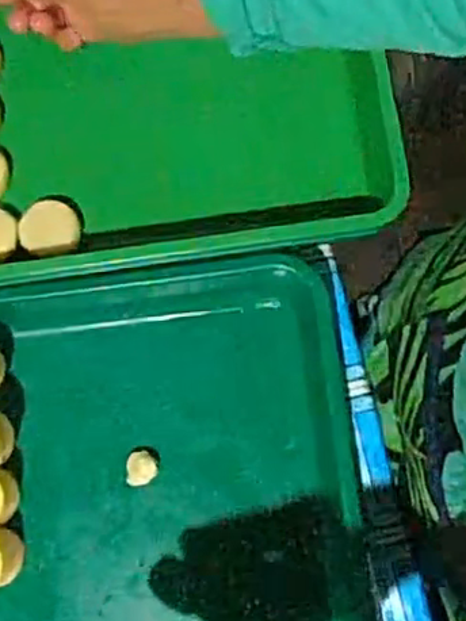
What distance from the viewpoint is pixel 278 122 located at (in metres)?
0.54

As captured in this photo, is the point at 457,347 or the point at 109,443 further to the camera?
the point at 109,443

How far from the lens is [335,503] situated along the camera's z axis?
1.721ft

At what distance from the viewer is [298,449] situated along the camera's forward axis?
0.53 m

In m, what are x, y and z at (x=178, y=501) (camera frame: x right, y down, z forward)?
(-0.036, 0.123, 0.524)

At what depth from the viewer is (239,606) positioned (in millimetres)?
510

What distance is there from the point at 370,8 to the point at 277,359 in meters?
0.23

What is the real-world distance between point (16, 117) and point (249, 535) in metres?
0.32

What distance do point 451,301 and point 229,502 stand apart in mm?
207

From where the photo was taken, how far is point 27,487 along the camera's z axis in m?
0.53

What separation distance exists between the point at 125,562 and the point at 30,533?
64mm

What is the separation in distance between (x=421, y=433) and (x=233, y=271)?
0.16m

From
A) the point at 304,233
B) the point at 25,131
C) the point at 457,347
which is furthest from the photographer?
the point at 25,131

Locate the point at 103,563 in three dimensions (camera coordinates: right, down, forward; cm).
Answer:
(-8.3, 16.1, 51.4)

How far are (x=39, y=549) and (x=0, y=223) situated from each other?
0.702 feet

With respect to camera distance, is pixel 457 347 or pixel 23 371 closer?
pixel 457 347

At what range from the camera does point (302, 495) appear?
0.53 meters

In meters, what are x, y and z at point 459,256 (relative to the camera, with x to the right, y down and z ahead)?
(0.116, -0.028, 0.423)

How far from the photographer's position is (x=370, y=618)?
0.51 metres

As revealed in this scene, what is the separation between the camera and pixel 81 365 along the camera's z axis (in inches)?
21.13

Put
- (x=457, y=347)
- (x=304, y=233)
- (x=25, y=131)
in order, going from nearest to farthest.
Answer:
(x=457, y=347) < (x=304, y=233) < (x=25, y=131)

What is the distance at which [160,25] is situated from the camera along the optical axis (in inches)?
18.38
